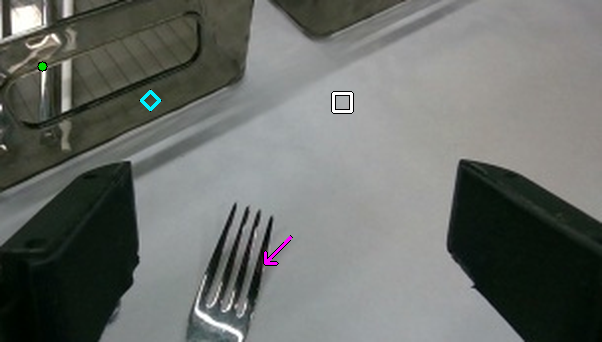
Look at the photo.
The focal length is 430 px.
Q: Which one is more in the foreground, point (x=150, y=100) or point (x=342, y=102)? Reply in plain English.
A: Should be point (x=150, y=100).
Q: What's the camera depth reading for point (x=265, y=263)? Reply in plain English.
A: Approximately 0.188 m.
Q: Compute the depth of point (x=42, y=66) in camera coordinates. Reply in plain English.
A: Somewhere near 0.147 m.
